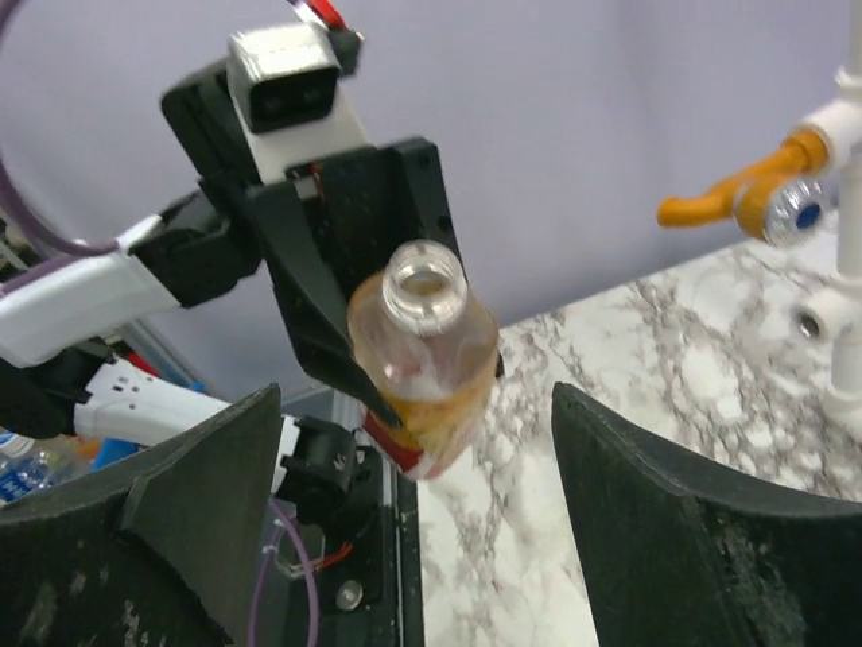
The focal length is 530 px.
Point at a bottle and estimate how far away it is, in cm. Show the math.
Position in the image: (423, 336)
Edge pixels: (363, 369), (496, 347)
Span in pixels = sqrt((496 - 363)^2 + (369 - 347)^2) = 135 px
True span: about 5.5 cm
Distance from the camera = focal length * true span / span in pixels = 530 * 5.5 / 135 = 21.6 cm
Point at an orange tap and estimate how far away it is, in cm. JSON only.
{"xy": [803, 154], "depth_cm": 31.6}
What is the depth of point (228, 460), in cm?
11.1
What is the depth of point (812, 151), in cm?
31.3
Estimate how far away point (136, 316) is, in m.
0.395
